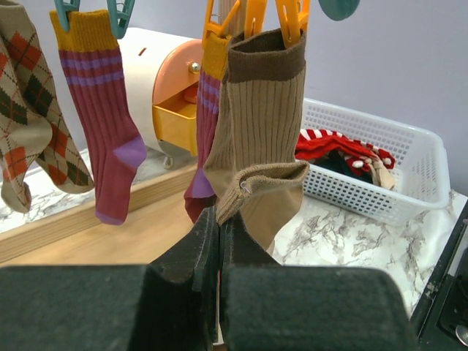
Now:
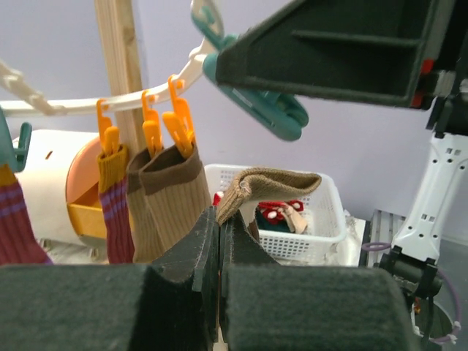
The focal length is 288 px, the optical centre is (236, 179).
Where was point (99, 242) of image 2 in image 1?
[175, 151]
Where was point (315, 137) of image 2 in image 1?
[434, 86]
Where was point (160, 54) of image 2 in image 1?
out of view
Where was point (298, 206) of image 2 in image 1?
[389, 162]
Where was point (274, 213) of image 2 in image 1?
[361, 162]
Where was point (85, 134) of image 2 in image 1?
[179, 37]
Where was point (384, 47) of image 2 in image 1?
out of view
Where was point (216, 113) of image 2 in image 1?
[317, 41]
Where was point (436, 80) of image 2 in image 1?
moved
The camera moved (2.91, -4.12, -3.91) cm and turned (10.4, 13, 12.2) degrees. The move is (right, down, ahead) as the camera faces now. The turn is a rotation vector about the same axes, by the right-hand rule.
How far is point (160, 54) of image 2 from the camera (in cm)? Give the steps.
Match in image 1: out of view, so can't triangulate
Estimated depth ≈ 85.9 cm
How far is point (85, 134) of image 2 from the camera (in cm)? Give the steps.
Match in image 1: (179, 37)
Lens distortion: small
With the camera's turn undone = (179, 37) rotated by (-10.4, -13, -12.2) degrees = (89, 110)
Disparity in y = 110 − 134 = -24 px
Pixels from centre = 110 − 179 = -69 px
Depth = (focal length × move down − pixels from centre × move ahead) ÷ disparity = (288 × (-4.12) − (-69) × (-3.91)) ÷ (-24) = (-1186.56 − 269.79) ÷ (-24) = -1456.35 ÷ (-24) = 60.7 cm
